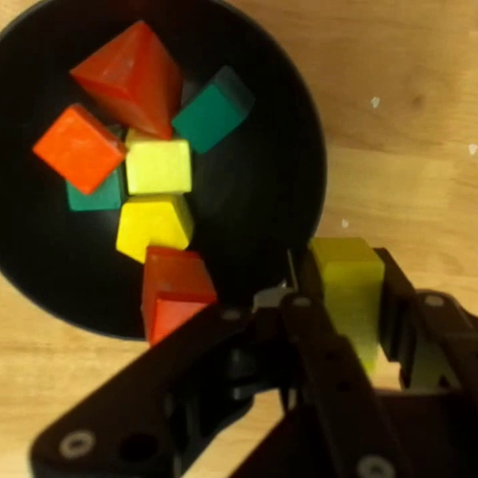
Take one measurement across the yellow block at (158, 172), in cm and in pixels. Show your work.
Physical span ≈ 2.8 cm
Endpoints: (157, 138), (159, 192)
Apparent span = sqrt((159 - 157)^2 + (192 - 138)^2) = 54 px
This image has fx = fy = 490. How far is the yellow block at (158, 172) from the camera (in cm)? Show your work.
Distance = focal length * physical span / apparent span = 490 * 2.8 / 54 = 25.4 cm
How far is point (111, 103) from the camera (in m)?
0.243
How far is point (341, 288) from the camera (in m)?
0.147
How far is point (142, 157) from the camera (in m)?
0.255
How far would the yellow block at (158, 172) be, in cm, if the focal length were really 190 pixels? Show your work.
Distance = focal length * physical span / apparent span = 190 * 2.8 / 54 = 9.9 cm
